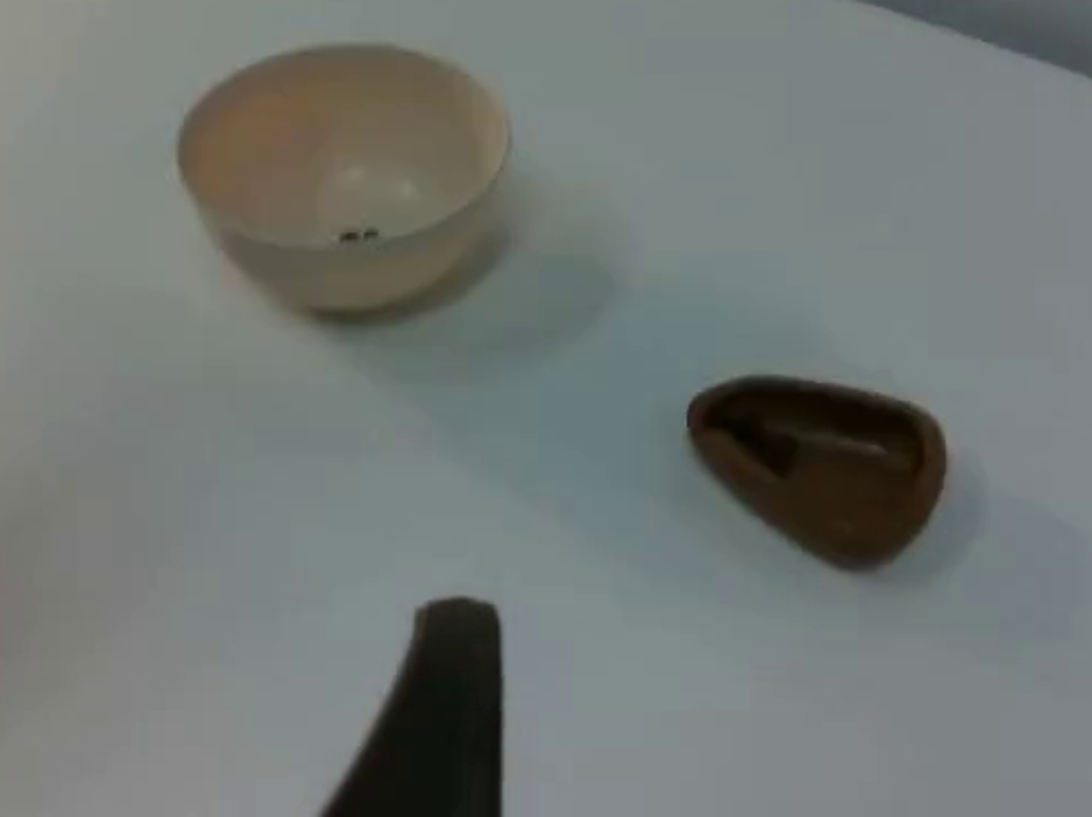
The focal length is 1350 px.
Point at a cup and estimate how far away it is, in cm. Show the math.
Location: (820, 463)
Opposite edges: (689, 438), (937, 500)
Apparent size = √((937 - 689)² + (500 - 438)²) = 256 px
True size ≈ 9.0 cm
Depth = focal length × true size / apparent size = 1350 × 9.0 / 256 = 47.5 cm
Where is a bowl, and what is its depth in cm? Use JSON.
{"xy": [304, 153], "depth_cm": 64.5}
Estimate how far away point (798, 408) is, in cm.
52.9
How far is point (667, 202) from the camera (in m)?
0.652
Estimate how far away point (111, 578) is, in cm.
49.8
